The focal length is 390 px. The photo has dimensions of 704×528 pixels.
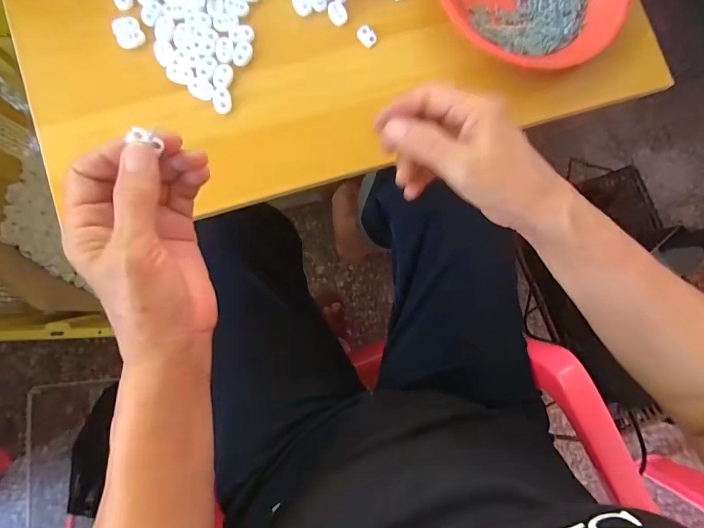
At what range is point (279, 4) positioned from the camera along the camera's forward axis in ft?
1.21

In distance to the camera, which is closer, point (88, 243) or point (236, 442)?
point (88, 243)

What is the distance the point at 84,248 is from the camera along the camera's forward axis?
21.9 centimetres

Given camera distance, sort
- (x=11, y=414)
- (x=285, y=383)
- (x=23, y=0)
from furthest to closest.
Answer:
1. (x=11, y=414)
2. (x=285, y=383)
3. (x=23, y=0)

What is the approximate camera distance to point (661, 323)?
27.3 centimetres

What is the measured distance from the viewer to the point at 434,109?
27.8cm

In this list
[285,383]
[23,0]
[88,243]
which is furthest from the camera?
[285,383]

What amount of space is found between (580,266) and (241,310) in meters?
0.36

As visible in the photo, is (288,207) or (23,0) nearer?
(23,0)

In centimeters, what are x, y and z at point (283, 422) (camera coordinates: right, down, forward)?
(-8.1, 18.8, 46.7)

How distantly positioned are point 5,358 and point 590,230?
1.02 m

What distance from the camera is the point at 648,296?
26.3 cm

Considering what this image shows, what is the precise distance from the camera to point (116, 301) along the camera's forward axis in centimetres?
21.9

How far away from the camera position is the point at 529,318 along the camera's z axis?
0.56 meters

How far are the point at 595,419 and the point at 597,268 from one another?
0.687ft

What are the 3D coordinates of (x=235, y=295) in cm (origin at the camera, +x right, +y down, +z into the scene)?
(-14.0, 3.8, 47.6)

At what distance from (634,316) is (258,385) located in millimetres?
376

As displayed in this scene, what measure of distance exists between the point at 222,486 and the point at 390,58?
479mm

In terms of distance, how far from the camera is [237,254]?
1.565 feet

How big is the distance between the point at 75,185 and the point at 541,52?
15.92 inches

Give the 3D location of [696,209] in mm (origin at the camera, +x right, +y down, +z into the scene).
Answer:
(856, -135, 982)

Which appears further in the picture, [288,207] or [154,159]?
[288,207]

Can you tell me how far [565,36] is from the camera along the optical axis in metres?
0.38
